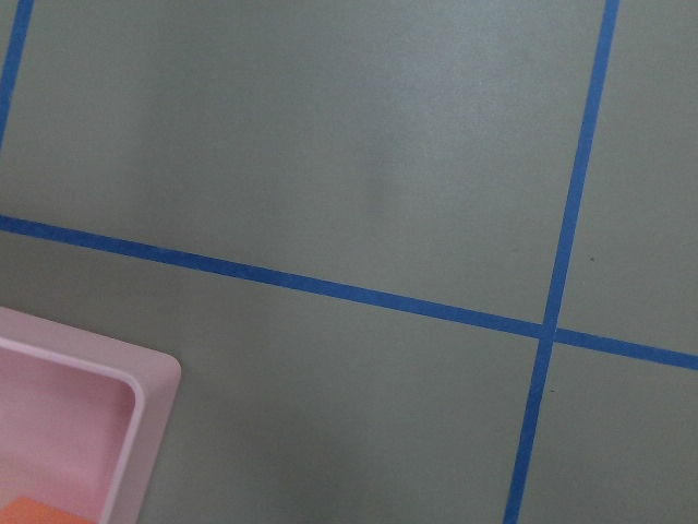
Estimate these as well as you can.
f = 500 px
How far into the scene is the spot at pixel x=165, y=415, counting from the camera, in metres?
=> Approx. 0.31 m.
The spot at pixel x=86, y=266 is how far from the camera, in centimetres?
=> Approx. 34 cm.
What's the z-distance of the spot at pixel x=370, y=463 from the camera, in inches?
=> Approx. 13 in.
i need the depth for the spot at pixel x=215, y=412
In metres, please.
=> Approx. 0.34 m.
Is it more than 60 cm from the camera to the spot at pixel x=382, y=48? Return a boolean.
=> False
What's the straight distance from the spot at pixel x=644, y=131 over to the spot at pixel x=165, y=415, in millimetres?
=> Approx. 378 mm.
